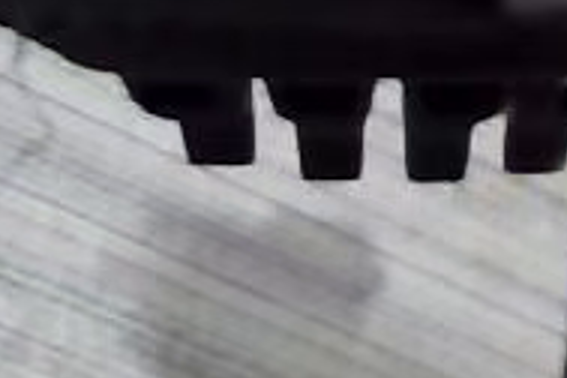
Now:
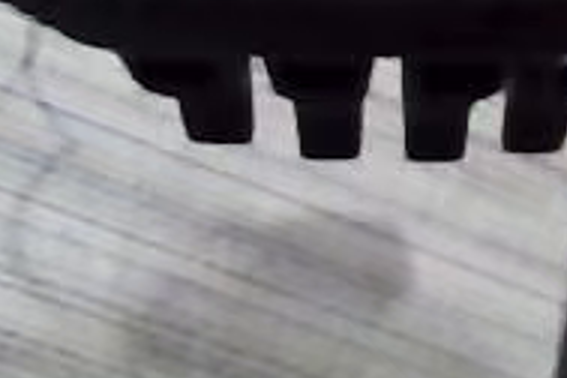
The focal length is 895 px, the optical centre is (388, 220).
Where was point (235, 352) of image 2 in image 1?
[219, 356]
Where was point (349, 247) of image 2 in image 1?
[338, 258]
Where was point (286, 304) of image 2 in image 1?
[273, 311]
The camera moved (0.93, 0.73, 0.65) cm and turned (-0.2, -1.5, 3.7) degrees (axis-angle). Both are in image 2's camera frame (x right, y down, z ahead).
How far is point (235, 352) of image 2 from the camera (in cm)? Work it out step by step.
Match in image 1: (219, 356)
Lens distortion: small
Without the rotation = (219, 356) rotated by (0.2, 1.5, -3.7) degrees = (252, 362)
Parallax in x = 252 - 235 = 17 px
Pixels from centre = 252 - 388 = -136 px
Depth = (focal length * move right - pixels from centre * move ahead) / parallax = (895 * 0.93 - (-136) * 0.65) / 17 = (832.35 - (-88.4)) / 17 = 920.75 / 17 = 54.2 cm
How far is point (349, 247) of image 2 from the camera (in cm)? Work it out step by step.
Match in image 1: (338, 258)
Lens distortion: small
Without the rotation = (338, 258) rotated by (0.2, 1.5, -3.7) degrees = (364, 257)
Parallax in x = 364 - 349 = 15 px
Pixels from centre = 364 - 388 = -24 px
Depth = (focal length * move right - pixels from centre * move ahead) / parallax = (895 * 0.93 - (-24) * 0.65) / 15 = (832.35 - (-15.6)) / 15 = 847.95 / 15 = 56.5 cm
